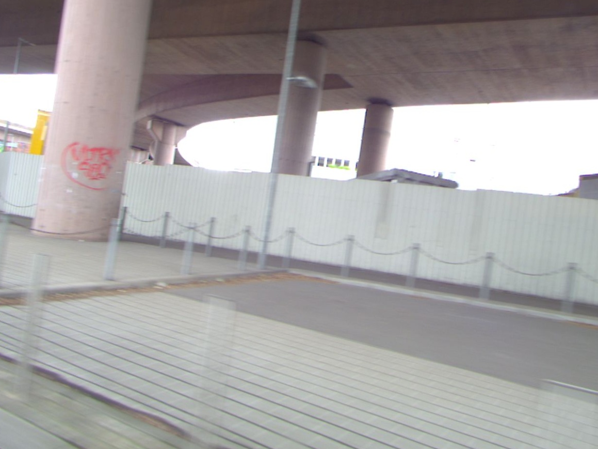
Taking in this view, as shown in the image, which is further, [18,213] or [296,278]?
[18,213]

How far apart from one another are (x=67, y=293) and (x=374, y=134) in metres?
26.8

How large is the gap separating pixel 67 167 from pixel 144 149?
2789 inches

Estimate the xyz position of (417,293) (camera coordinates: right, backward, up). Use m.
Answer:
(2.42, -10.15, -1.34)

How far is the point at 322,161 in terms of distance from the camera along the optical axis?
72458mm

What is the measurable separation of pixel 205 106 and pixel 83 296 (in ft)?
128

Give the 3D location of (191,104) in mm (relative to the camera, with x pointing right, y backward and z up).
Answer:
(-9352, -45755, 10141)

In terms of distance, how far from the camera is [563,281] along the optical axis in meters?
12.3

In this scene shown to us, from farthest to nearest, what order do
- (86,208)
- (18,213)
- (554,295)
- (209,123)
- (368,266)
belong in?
1. (209,123)
2. (18,213)
3. (368,266)
4. (86,208)
5. (554,295)

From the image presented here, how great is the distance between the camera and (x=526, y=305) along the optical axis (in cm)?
1057

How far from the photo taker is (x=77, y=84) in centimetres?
1309

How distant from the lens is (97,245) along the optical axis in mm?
13105

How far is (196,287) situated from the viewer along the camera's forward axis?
8815 mm

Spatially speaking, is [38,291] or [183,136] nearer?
[38,291]

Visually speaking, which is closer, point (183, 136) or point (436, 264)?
point (436, 264)

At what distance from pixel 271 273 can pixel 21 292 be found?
5264 millimetres

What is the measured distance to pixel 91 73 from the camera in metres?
13.1

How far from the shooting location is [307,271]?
499 inches

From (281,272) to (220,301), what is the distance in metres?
3.52

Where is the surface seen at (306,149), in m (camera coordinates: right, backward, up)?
(0.37, -24.25, 3.41)

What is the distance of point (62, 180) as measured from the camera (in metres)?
13.0

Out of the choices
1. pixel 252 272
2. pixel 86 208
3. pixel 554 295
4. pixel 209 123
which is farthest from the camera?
pixel 209 123

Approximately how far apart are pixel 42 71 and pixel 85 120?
115 feet
